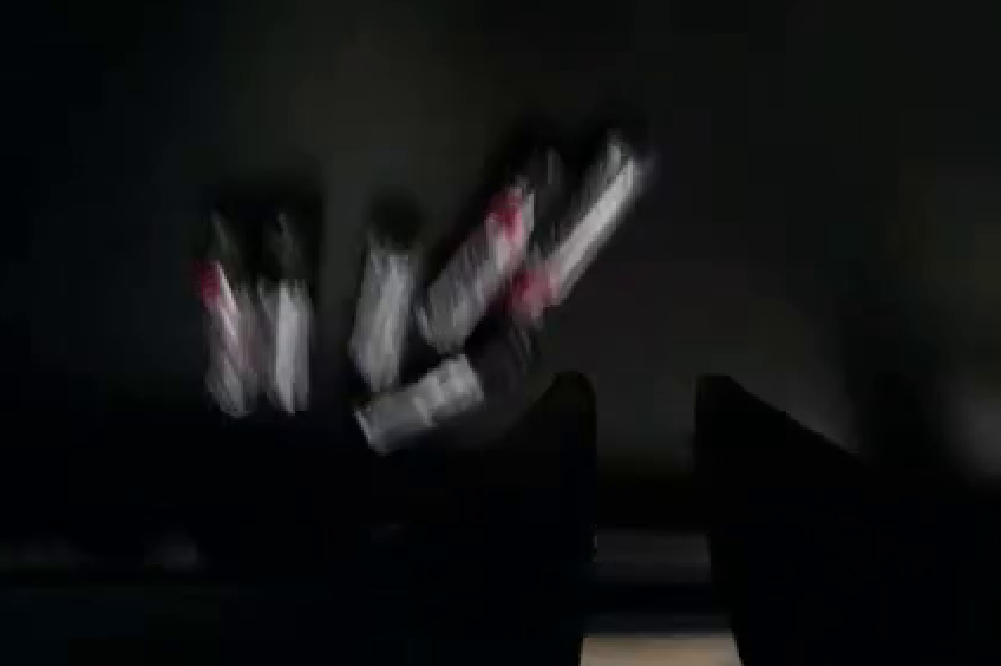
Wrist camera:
The battery at pixel (x=473, y=279) width (mm)?
Roughly 11 mm
Give the depth of the battery at pixel (x=473, y=279) relative to the camera. Give it in mm.
Roughly 146 mm
